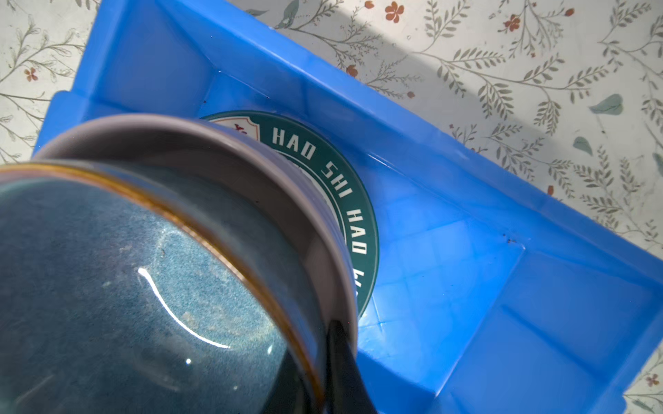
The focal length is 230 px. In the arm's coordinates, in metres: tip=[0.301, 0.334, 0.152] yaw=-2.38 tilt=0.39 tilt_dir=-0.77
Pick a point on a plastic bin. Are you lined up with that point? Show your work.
Plastic bin: at (512, 318)
Where the gripper would land: (319, 246)
Offset right in the picture ≈ 0.174 m
Offset up in the picture ≈ -0.057 m
Picture right, in the arm's axes = (cos(yaw), sin(yaw)) = (cos(-2.38), sin(-2.38)) = (-0.724, -0.690)
Picture up, in the arm's axes = (-sin(yaw), cos(yaw)) = (0.690, -0.724)
Move = offset right × picture right + offset up × picture up = 0.174 × (-0.724, -0.690) + (-0.057) × (0.690, -0.724) = (-0.165, -0.079) m
Target = tip + move = (0.301, 0.334) + (-0.165, -0.079) = (0.136, 0.255) m
Length of the move = √((-0.165)² + (-0.079)²) = 0.183 m
Lined up (within 0.02 m)? 0.183 ≥ 0.02, so no
